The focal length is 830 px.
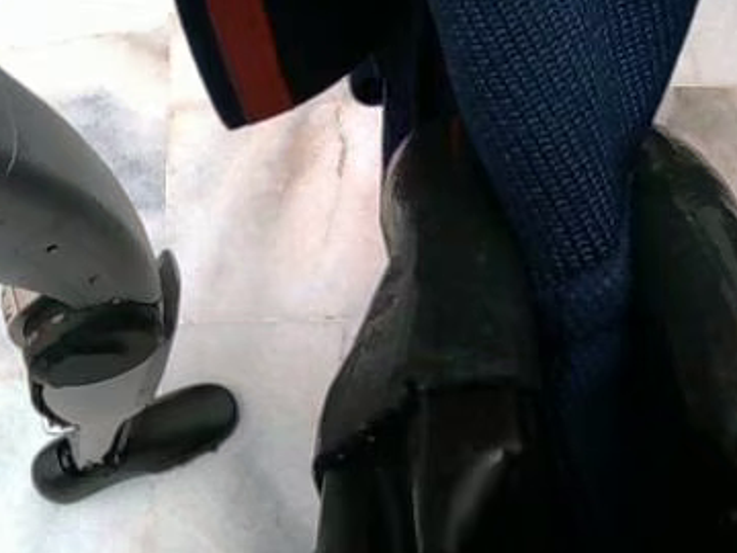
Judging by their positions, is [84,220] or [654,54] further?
[84,220]

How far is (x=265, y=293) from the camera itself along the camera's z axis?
2.880ft

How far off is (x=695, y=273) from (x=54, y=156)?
35.2 centimetres

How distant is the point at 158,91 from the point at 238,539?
49.8cm

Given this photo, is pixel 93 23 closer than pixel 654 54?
No

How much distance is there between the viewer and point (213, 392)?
0.822 m

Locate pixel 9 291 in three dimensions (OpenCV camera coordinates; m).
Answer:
(-0.188, 0.007, 0.467)

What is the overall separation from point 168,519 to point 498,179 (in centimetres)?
78.6

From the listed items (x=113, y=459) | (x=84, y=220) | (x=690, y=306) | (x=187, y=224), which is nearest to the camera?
(x=690, y=306)

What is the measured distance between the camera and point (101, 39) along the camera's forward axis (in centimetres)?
99.4

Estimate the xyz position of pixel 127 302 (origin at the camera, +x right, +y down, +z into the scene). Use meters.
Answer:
(-0.126, 0.013, 0.461)

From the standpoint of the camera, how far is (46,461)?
74.8 cm

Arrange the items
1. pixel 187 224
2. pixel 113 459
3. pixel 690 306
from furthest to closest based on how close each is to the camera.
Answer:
pixel 187 224
pixel 113 459
pixel 690 306

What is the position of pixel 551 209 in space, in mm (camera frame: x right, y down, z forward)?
(15, -5, 65)

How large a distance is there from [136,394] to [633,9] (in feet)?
1.650

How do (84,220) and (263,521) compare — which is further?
(263,521)

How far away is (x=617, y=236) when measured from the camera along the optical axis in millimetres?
66

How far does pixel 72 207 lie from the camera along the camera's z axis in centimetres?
38.7

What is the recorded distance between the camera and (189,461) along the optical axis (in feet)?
2.671

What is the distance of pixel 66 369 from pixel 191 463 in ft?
1.207

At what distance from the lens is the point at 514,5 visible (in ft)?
0.200

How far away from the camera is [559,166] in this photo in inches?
2.52
